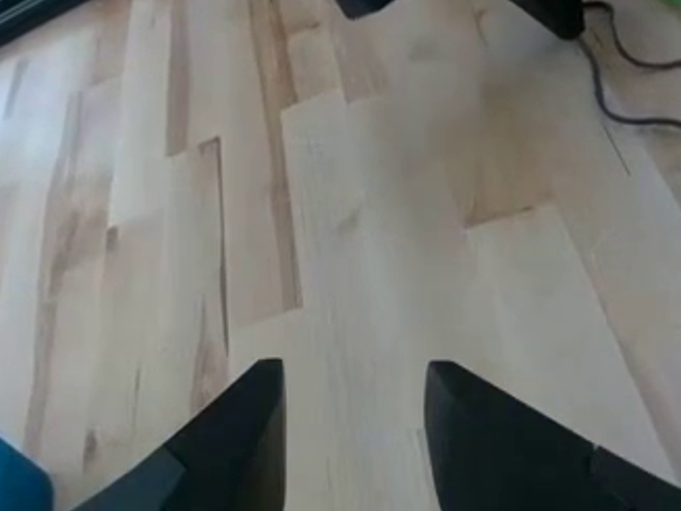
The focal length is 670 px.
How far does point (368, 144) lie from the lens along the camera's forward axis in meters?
0.391

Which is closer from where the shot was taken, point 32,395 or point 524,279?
point 524,279

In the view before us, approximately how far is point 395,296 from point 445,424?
9.10 inches

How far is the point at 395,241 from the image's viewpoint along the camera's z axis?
34.4 centimetres

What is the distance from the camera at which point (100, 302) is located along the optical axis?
400 millimetres

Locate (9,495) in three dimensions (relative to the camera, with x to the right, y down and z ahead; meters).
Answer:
(-0.155, 0.112, 0.299)

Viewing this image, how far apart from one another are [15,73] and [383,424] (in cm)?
52.0

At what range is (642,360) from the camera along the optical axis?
267 millimetres

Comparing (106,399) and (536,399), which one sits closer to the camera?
(536,399)

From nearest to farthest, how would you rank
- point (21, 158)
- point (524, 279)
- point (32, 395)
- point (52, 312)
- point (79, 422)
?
1. point (524, 279)
2. point (79, 422)
3. point (32, 395)
4. point (52, 312)
5. point (21, 158)

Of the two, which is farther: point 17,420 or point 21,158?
point 21,158

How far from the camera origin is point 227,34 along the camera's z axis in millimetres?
512

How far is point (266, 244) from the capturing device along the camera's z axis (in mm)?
376

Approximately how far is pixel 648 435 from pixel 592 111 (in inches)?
6.55

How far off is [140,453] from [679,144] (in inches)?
11.59

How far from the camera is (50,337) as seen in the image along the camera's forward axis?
0.399 metres

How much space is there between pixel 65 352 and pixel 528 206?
272 mm

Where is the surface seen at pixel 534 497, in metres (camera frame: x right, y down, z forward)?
(0.019, 0.025, 0.069)

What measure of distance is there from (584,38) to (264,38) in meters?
0.225

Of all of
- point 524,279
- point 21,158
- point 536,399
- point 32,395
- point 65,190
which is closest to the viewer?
point 536,399

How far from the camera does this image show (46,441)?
0.354 m

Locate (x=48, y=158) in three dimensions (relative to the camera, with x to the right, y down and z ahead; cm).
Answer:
(-22.8, -7.5, 51.2)

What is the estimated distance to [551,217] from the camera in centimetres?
31.9
